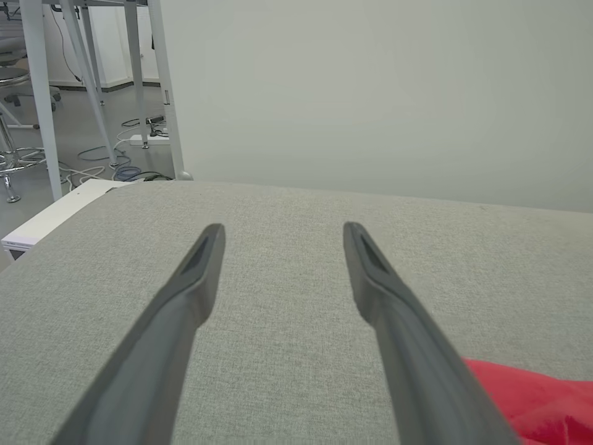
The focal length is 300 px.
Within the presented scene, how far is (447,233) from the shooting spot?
413mm

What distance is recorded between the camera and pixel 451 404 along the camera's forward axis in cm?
5.6

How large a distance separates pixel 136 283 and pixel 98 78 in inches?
124.29

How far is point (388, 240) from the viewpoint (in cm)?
38.9

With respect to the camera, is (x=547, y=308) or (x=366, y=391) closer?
(x=366, y=391)

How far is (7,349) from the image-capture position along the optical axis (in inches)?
9.31

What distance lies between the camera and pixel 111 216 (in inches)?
16.54

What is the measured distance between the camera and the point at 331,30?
0.576 m

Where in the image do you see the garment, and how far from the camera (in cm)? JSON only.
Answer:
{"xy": [557, 402], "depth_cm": 20.3}

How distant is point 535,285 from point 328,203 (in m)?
0.265

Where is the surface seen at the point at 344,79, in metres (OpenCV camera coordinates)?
(0.101, -0.300, 0.626)

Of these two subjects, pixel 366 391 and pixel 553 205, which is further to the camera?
pixel 553 205

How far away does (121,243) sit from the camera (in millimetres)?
362

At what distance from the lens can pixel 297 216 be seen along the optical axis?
1.404ft

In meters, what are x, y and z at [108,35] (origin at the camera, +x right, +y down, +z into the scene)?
(-1.751, -1.750, 2.569)

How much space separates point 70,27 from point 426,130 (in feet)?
4.641

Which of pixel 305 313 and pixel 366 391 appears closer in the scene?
pixel 366 391

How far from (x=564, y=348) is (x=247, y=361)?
27.9 cm
